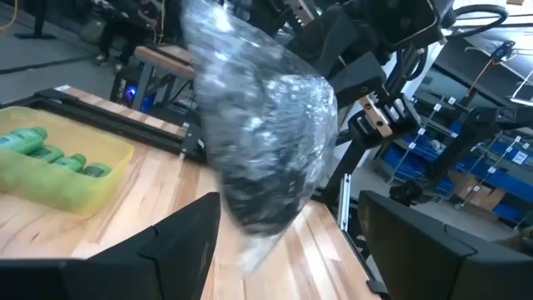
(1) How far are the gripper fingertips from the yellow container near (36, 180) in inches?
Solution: 15.3 inches
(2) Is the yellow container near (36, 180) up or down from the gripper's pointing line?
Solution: down
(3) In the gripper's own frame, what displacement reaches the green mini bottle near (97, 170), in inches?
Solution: 11.0 inches left, 4.5 inches down and 11.3 inches forward
